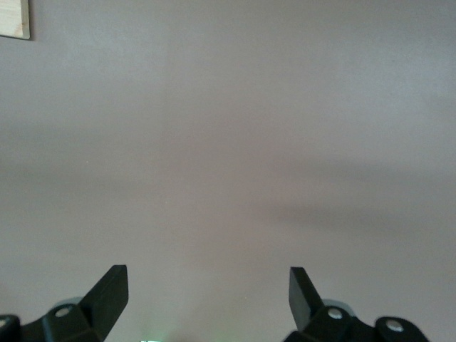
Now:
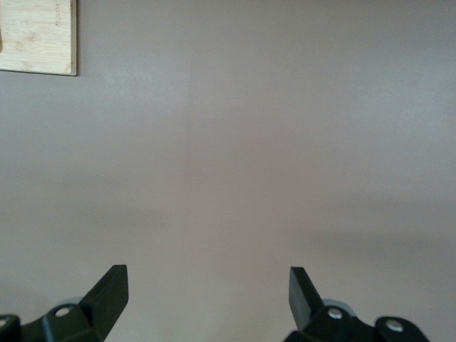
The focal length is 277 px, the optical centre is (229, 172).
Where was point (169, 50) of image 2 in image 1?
[143, 18]
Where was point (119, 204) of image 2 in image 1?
[86, 189]
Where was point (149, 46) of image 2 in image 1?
[120, 12]
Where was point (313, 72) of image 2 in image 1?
[302, 56]
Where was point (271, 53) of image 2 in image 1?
[258, 31]
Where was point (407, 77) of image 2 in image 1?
[395, 69]
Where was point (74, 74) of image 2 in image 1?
[27, 38]
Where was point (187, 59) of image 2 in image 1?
[164, 31]
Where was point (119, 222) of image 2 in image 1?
[86, 208]
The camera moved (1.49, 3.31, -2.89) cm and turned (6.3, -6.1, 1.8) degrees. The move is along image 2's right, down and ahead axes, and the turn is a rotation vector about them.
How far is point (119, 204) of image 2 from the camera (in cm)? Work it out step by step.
Same point in image 1: (86, 189)
Lens distortion: small
Without the rotation = (86, 189) rotated by (-6.3, 6.1, -1.8) degrees = (121, 222)
Shift in y = 222 - 204 = 18 px
Pixels from centre = 222 - 172 = 50 px
Depth = (focal length * move down - pixels from centre * move ahead) / shift = (277 * 3.31 - 50 * (-2.89)) / 18 = (916.87 - (-144.5)) / 18 = 1061.37 / 18 = 59.0 cm
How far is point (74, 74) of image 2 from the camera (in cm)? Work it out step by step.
Same point in image 1: (27, 38)
Lens distortion: small
Without the rotation = (27, 38) rotated by (-6.3, 6.1, -1.8) degrees = (73, 86)
Shift in y = 86 - 74 = 12 px
Pixels from centre = 86 - 172 = -86 px
Depth = (focal length * move down - pixels from centre * move ahead) / shift = (277 * 3.31 - (-86) * (-2.89)) / 12 = (916.87 - 248.54) / 12 = 668.33 / 12 = 55.7 cm
